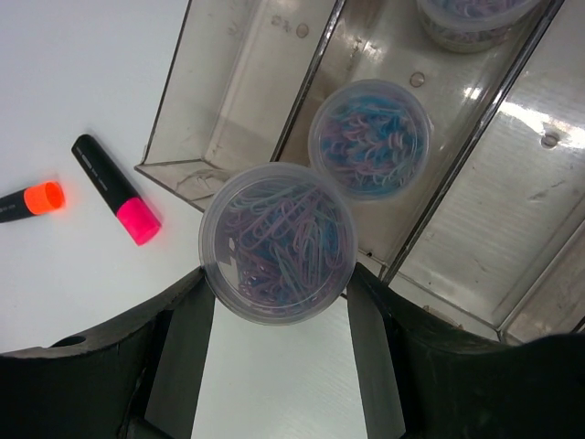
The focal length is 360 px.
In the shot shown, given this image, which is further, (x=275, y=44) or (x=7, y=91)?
(x=7, y=91)

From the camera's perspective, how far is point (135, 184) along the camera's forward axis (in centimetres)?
30.3

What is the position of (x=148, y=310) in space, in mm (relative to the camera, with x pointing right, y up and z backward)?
(-38, -23, -94)

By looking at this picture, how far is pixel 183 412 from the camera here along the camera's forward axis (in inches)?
3.93

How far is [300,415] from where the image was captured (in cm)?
29.2

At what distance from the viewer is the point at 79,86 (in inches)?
11.95

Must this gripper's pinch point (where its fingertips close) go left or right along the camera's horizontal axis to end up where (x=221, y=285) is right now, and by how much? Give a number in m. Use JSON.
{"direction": "left", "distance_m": 0.022}

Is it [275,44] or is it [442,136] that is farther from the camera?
[275,44]

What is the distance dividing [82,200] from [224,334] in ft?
0.59

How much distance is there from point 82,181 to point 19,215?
3.30 inches

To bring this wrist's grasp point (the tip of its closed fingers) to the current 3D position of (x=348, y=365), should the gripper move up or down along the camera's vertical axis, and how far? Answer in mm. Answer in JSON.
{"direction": "down", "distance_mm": 86}

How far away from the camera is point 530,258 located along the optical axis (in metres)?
0.20

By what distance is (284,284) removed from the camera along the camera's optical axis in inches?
5.36

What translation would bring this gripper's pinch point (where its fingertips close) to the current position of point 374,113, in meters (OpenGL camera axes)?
(0.043, 0.071, -0.023)

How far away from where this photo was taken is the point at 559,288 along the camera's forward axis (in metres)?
0.20

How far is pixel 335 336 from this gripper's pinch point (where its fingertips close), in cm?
13.6

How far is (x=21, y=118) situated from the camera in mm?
339

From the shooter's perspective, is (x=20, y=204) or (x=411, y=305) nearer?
(x=411, y=305)

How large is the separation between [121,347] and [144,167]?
17.1 centimetres

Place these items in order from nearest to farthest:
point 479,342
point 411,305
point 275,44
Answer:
1. point 479,342
2. point 411,305
3. point 275,44

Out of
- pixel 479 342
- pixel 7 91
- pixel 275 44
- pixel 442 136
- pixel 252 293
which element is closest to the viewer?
pixel 479 342

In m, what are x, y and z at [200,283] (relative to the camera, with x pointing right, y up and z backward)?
(-0.031, -0.020, -0.120)

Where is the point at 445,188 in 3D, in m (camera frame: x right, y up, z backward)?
(0.090, 0.020, -0.213)

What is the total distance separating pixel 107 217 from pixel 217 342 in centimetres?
14.9

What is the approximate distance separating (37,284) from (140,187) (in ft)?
0.64

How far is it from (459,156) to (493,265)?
6.8cm

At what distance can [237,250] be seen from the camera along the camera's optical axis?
0.450 feet
